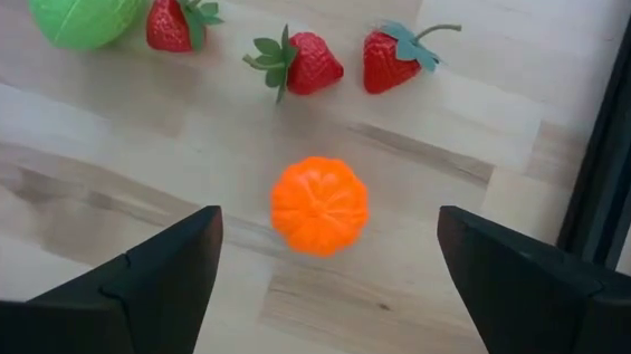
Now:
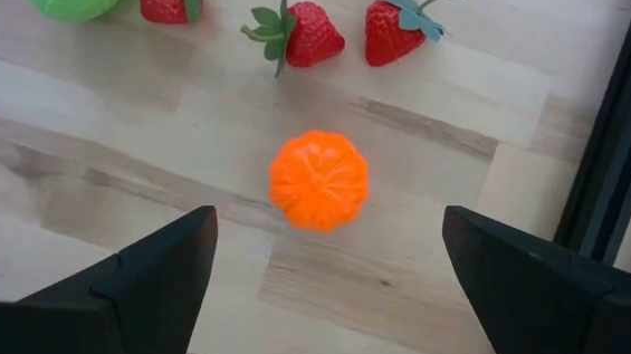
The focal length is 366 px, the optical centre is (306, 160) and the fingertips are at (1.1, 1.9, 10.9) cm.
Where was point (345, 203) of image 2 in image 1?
[345, 228]
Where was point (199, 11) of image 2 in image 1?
[203, 41]
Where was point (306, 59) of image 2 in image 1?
[307, 87]
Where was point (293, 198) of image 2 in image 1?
[294, 223]
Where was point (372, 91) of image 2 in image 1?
[370, 117]
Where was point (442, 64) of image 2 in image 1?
[438, 92]
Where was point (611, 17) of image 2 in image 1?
[599, 47]
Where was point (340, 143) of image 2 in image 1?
[339, 169]
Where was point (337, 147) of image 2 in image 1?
[337, 173]
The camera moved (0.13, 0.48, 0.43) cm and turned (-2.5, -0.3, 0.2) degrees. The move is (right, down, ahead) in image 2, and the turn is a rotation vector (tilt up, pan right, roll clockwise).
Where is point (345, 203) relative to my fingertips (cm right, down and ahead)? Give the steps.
In image 1: (345, 228)
Lens distortion: small
Corrected for the turn = (345, 228) rotated by (2.5, 0.3, -0.2) degrees = (347, 211)
Shift in y = 211 − 203 = 8 px, too small to triangulate
Estimated depth ≈ 17.5 cm
Right of the camera = (x − centre x) × depth / focal length = (345 − 306) × 17.5 / 366 = 1.9 cm
Down from the camera = (y − centre y) × depth / focal length = (203 − 160) × 17.5 / 366 = 2.1 cm
Offset = (right, down, depth) − fingertips = (1.9, 2.1, 17.5) − (1.1, 1.9, 10.9) = (0.8, 0.2, 6.6) cm
Between the fingers? no
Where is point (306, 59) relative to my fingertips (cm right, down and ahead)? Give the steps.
In image 1: (307, 87)
Lens distortion: small
Corrected for the turn = (307, 87) rotated by (2.5, 0.3, -0.2) degrees = (309, 70)
Shift in y = 70 − 59 = 11 px
Pixels from centre = 70 − 160 = -90 px
Depth = (focal length × move down − pixels from centre × move ahead) / shift = (366 × 0.48 − (-90) × 0.43) / 11 = (175.68 − (-38.7)) / 11 = 214.38 / 11 = 19.5 cm
Right of the camera = (x − centre x) × depth / focal length = (306 − 306) × 19.5 / 366 = 0.0 cm
Down from the camera = (y − centre y) × depth / focal length = (59 − 160) × 19.5 / 366 = -5.4 cm
Offset = (right, down, depth) − fingertips = (0.0, -5.4, 19.5) − (1.1, 1.9, 10.9) = (-1.1, -7.3, 8.6) cm
Between the fingers? no
